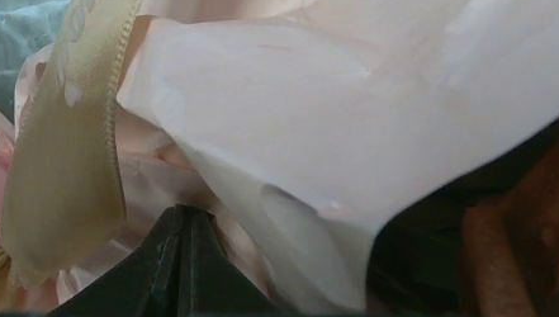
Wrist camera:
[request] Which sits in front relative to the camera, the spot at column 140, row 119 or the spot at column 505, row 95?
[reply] the spot at column 505, row 95
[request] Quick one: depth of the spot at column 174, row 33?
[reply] around 11.3 centimetres
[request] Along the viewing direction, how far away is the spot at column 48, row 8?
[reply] around 17.2 centimetres
